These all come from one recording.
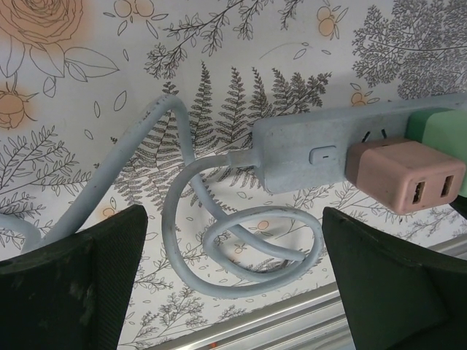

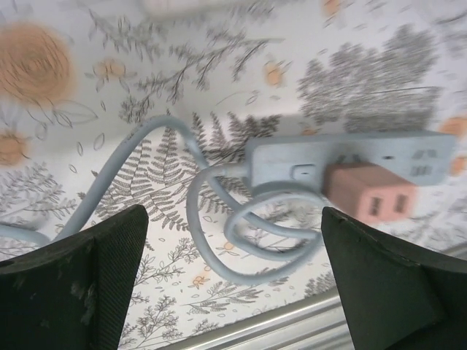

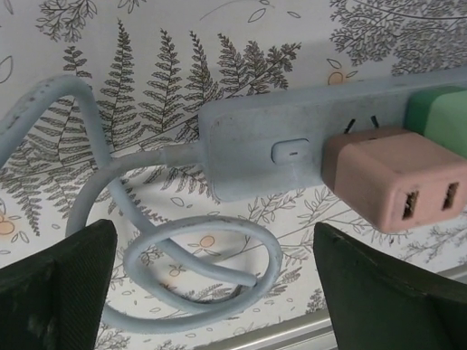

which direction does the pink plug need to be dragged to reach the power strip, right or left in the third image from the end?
left

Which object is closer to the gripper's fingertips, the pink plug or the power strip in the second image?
pink plug

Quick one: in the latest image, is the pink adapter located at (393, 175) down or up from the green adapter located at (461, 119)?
down

